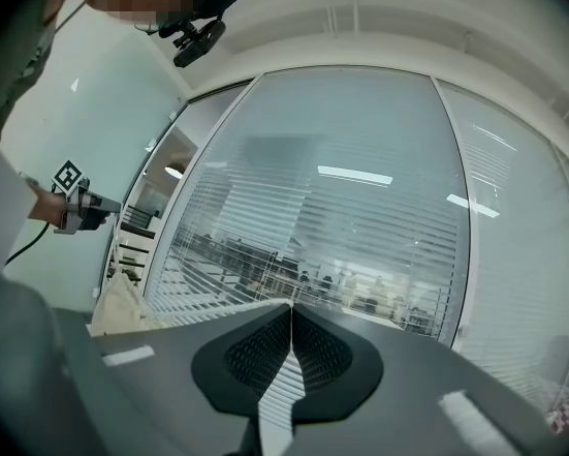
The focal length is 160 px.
Input: How much further from the camera does the spot at pixel (292, 219) appear to be than the spot at pixel (351, 241)?
Output: 7.5cm more distance.
Input: Depth-wise, the spot at pixel (341, 255) or the spot at pixel (210, 108): which comes first?
Output: The spot at pixel (341, 255) is nearer.
Input: What's the distance from my viewpoint to the spot at pixel (370, 185)?
Output: Its depth is about 39.4cm.
Input: Let me know the depth of the spot at pixel (260, 267).
Output: Estimated at 44.0cm.
